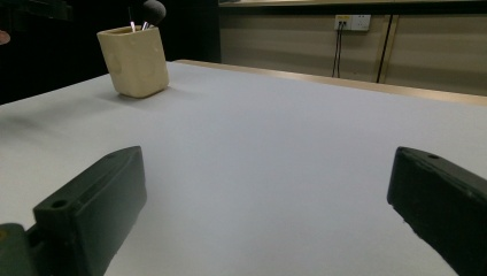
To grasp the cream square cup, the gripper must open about 10 cm.
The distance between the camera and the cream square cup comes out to 40 cm.
